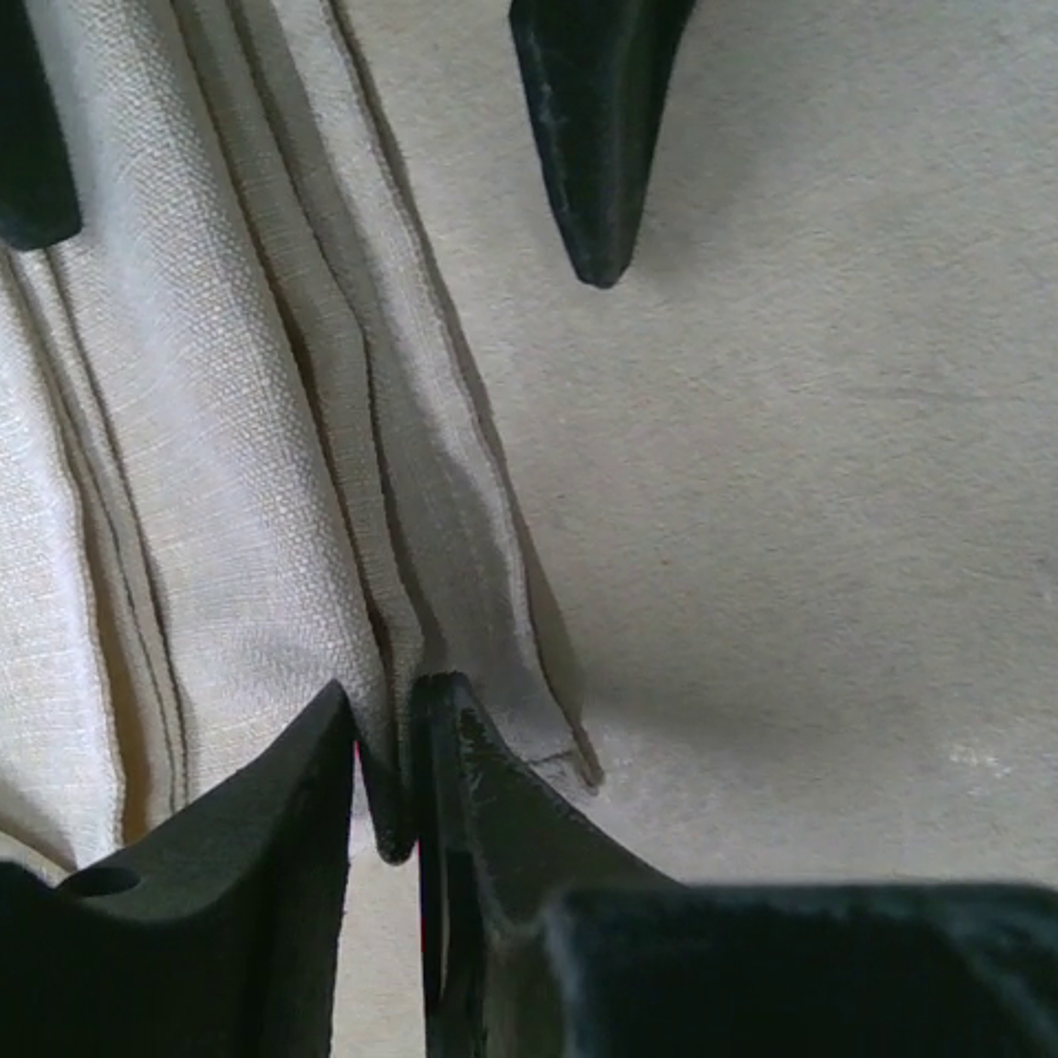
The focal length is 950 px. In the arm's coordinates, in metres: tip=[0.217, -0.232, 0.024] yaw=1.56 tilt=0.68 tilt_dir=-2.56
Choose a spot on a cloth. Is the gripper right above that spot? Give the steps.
Cloth: pixel (47, 450)
Spot straight below the gripper: (410, 687)
Gap right in the image ~ -0.067 m
Gap up in the image ~ 0.034 m
Image right, in the arm's axes = (cos(yaw), sin(yaw)) = (cos(1.56), sin(1.56)) = (0.011, 1.000)
Image up, in the arm's axes = (-sin(yaw), cos(yaw)) = (-1.000, 0.011)
Move = gap right * image right + gap up * image up = -0.067 * (0.011, 1.000) + 0.034 * (-1.000, 0.011) = (-0.035, -0.067) m
Target = tip + move = (0.217, -0.232) + (-0.035, -0.067) = (0.182, -0.299) m
Length of the move = sqrt((-0.035)**2 + (-0.067)**2) = 0.076 m
Lined up (within 0.02 m)? 0.076 >= 0.02, so no
